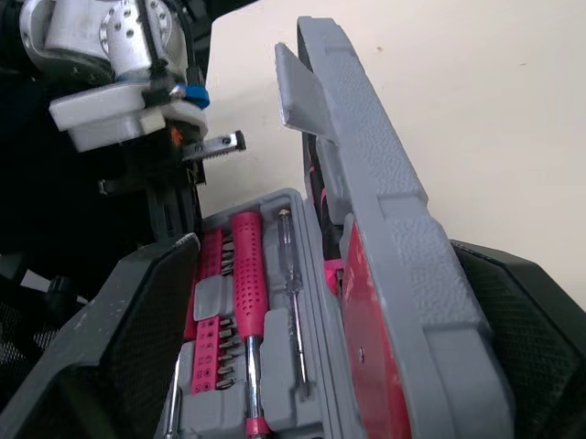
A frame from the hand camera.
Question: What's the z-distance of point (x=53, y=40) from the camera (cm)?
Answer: 25.3

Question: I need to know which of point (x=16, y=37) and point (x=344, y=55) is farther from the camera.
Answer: point (x=16, y=37)

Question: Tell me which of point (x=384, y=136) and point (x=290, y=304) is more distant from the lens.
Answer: point (x=290, y=304)

